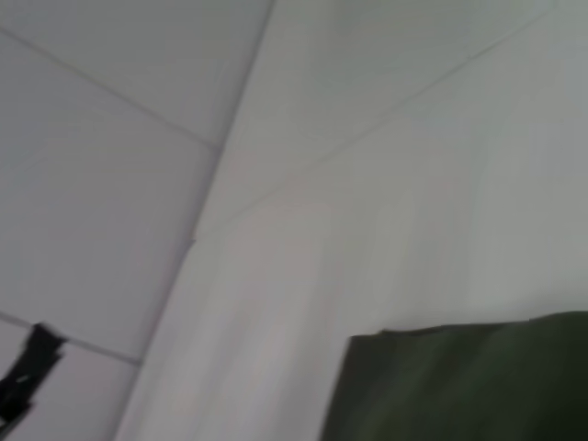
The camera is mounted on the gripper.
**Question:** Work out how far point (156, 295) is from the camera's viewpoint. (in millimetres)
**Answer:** 884 mm

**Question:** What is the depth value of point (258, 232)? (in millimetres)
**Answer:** 656 mm

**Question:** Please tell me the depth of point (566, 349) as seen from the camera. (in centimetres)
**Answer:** 18.4 cm

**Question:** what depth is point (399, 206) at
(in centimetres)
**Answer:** 42.3 cm

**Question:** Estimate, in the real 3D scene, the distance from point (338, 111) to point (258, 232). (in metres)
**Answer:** 0.168 m

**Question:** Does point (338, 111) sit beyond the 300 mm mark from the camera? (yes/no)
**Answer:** yes

